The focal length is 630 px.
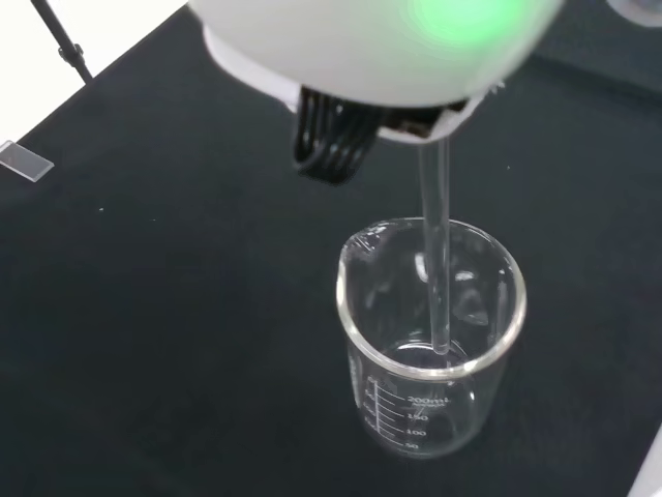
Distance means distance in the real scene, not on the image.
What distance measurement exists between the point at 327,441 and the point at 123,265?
0.162m

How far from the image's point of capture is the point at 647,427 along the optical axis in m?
0.290

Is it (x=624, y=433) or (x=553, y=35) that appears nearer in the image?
(x=624, y=433)

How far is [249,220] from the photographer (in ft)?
1.260

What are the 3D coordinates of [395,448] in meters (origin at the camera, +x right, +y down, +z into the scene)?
(0.028, 0.090, 0.285)

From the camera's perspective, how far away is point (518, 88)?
0.429 metres

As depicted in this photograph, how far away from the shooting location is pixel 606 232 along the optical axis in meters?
0.354

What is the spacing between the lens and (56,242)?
0.387 meters

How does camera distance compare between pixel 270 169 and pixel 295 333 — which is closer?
pixel 295 333

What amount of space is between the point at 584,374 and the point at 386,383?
129 millimetres

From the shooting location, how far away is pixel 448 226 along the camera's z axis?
0.245m

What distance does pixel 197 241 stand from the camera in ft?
1.239

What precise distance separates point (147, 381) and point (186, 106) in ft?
0.690

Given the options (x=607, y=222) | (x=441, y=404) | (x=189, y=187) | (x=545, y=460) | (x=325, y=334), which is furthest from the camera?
(x=189, y=187)

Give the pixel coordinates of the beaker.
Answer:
[425,345]

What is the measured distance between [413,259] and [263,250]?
13.2 cm

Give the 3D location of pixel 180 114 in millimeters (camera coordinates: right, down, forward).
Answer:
(-108, -95, 446)

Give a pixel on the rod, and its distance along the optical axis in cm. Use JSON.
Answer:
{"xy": [437, 260], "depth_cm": 25.7}

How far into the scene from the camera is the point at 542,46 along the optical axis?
1.484ft
